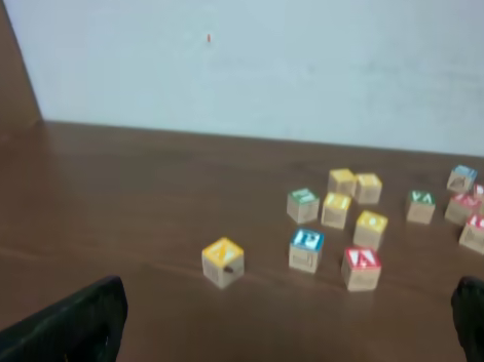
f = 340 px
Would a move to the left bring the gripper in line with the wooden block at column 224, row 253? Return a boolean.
true

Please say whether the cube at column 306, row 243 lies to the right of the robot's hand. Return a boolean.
true

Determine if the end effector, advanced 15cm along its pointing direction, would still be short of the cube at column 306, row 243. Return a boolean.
true

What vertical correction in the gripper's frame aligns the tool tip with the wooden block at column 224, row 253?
Move 5.3in down.

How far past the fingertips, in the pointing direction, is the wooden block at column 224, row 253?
The wooden block at column 224, row 253: 7.3in.

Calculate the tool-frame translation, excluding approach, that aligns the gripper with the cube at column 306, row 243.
Go 0.8in right and 5.4in down.

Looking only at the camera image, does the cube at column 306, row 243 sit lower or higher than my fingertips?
In the camera image, the cube at column 306, row 243 appears higher than the fingertips.

